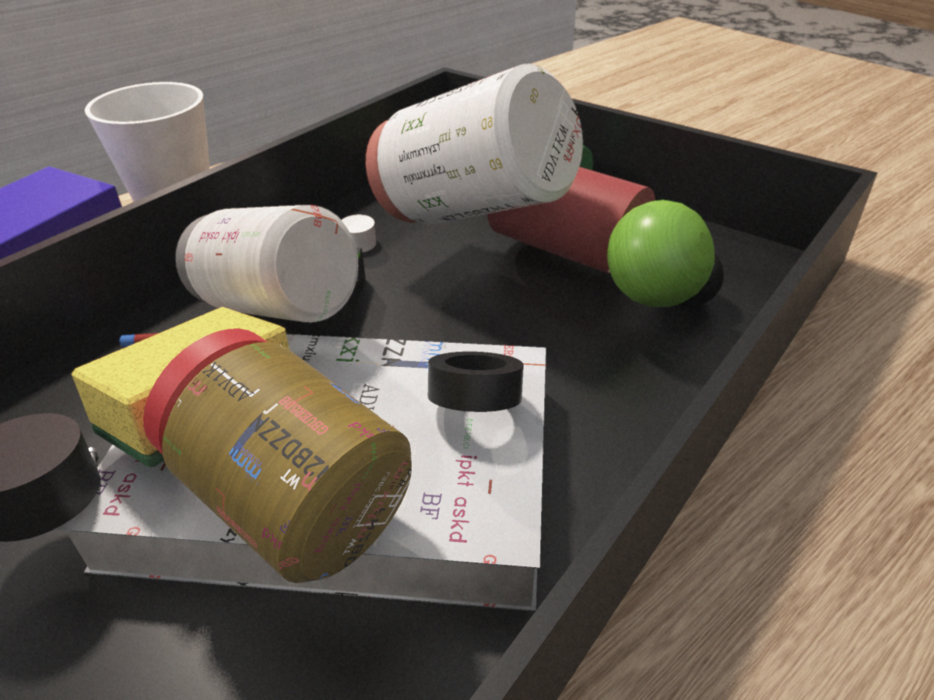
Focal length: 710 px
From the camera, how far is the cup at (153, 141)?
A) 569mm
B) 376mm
A
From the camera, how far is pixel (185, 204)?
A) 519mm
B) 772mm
A
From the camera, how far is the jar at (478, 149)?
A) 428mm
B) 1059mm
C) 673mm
A
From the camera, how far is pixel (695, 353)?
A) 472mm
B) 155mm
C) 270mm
A
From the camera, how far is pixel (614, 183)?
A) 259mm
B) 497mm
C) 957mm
B
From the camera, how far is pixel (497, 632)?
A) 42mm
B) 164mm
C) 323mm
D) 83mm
C
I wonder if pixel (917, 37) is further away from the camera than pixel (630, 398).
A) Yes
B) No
A
